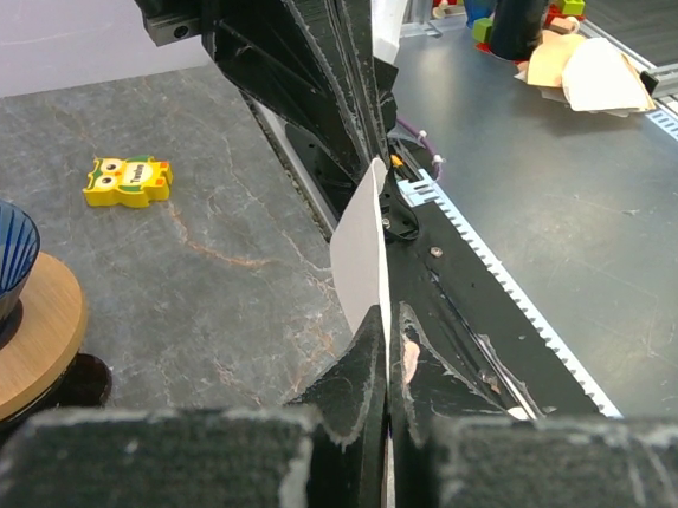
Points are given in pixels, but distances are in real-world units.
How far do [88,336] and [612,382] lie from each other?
0.41 metres

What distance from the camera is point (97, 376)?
382 millimetres

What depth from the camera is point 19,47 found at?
616 mm

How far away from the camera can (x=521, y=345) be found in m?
0.40

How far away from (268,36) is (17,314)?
0.23 m

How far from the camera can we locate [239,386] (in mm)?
383

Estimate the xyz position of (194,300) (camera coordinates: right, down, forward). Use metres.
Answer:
(-0.116, 0.038, 0.433)

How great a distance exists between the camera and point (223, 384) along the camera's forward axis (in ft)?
1.26

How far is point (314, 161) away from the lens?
1.763 feet

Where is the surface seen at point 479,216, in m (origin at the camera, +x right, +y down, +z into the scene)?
(0.142, -0.038, 0.503)

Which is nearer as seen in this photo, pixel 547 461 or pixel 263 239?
pixel 547 461

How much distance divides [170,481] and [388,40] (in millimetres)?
424

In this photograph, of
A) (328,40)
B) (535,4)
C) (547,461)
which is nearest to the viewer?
(547,461)

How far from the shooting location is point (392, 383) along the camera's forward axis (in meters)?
0.09

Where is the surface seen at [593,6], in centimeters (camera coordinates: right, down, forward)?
(144.0, -141.0, 273.9)

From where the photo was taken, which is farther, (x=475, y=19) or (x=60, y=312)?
(x=475, y=19)

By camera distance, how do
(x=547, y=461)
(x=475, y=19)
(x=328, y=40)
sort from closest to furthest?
(x=547, y=461)
(x=328, y=40)
(x=475, y=19)

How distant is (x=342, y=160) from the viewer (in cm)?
20.2

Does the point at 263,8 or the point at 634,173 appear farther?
the point at 634,173

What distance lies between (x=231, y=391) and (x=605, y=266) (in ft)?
1.15

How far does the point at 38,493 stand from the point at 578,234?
1.716 ft

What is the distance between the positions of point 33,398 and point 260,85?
0.21 metres

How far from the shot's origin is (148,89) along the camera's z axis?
631mm
